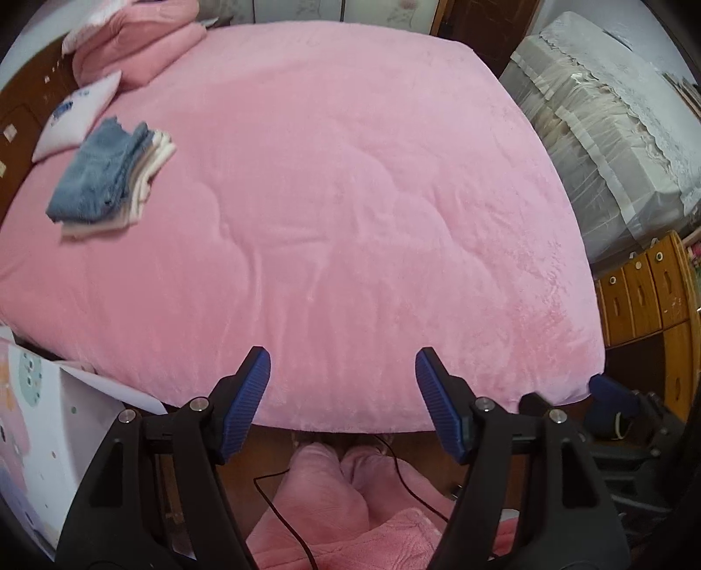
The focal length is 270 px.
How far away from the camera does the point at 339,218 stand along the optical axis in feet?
1.651

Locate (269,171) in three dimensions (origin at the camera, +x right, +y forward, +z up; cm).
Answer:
(-17.6, 53.4, 24.8)

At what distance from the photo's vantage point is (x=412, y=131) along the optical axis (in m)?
0.610

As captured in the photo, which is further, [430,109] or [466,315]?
[430,109]

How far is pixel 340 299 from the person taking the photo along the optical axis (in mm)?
449

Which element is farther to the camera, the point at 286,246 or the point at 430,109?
the point at 430,109

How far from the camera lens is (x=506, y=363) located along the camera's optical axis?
0.430 m

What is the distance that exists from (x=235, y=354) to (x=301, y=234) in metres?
0.244

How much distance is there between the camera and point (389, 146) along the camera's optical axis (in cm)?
57.6

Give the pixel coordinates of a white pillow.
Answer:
[75, 119]

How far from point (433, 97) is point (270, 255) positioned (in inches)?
28.65

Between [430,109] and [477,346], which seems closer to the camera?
[477,346]

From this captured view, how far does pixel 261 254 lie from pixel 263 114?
44.0cm

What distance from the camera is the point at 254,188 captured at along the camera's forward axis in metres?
0.516

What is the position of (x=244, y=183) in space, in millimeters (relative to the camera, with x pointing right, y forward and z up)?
(-227, 518, 218)

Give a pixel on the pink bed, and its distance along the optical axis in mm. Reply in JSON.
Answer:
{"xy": [351, 197], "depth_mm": 521}

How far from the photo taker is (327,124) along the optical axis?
59.5 centimetres

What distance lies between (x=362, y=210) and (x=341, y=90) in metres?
0.468

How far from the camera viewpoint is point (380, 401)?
0.408m
